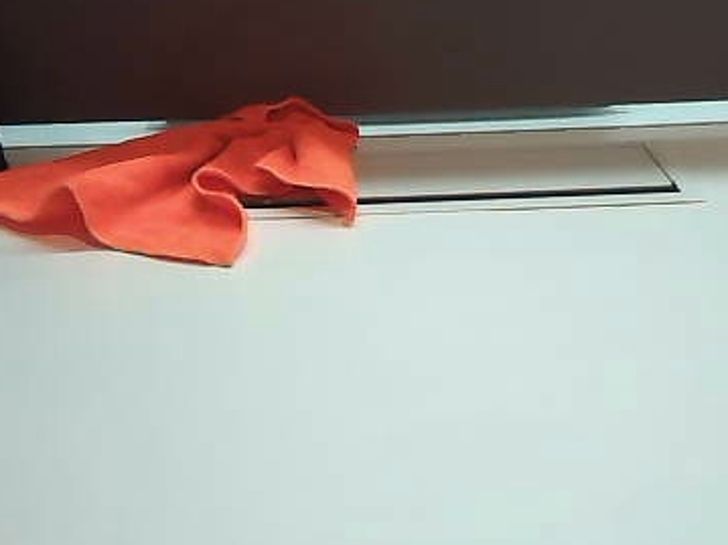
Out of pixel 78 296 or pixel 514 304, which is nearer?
pixel 514 304

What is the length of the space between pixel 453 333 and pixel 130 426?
158 mm

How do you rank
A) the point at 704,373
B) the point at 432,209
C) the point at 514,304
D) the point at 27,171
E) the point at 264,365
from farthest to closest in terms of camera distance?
1. the point at 27,171
2. the point at 432,209
3. the point at 514,304
4. the point at 264,365
5. the point at 704,373

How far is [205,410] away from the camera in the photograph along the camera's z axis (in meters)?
0.41

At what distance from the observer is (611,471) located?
1.171 ft

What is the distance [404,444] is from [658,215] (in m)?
0.28

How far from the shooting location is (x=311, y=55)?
68.8cm

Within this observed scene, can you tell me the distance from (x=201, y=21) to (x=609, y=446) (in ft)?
1.48

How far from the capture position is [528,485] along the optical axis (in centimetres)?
35.3

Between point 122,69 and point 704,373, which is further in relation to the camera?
point 122,69

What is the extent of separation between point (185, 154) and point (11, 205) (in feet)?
0.37

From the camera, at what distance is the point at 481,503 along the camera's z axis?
0.34 metres

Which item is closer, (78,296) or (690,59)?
(78,296)

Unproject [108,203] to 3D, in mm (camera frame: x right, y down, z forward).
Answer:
(-157, -42, 582)

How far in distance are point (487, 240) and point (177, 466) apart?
25.0 centimetres

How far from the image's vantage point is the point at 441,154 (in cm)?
68.4

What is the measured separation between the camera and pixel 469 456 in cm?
36.9

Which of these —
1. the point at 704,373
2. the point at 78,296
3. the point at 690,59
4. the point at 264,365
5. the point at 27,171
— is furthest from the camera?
the point at 690,59

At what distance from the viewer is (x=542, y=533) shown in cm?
32.8

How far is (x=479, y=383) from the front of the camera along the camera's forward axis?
16.34 inches

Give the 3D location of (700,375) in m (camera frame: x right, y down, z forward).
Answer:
(0.154, 0.047, 0.411)

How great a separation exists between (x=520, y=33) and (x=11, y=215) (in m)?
0.37

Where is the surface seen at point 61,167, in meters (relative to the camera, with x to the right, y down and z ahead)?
(-0.202, -0.071, 0.635)
